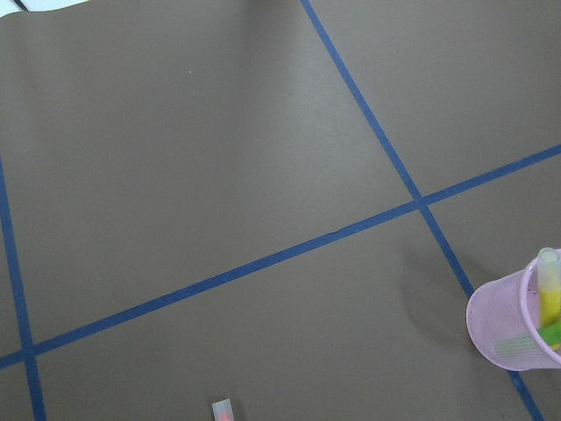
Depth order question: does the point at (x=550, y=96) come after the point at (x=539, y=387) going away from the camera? yes
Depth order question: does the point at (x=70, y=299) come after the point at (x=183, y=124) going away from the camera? no
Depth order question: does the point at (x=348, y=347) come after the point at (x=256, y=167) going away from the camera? no
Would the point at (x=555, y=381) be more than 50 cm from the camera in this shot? no
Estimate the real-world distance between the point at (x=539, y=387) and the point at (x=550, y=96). Close to 32.7 cm.
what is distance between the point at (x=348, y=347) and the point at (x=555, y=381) 18.9 cm
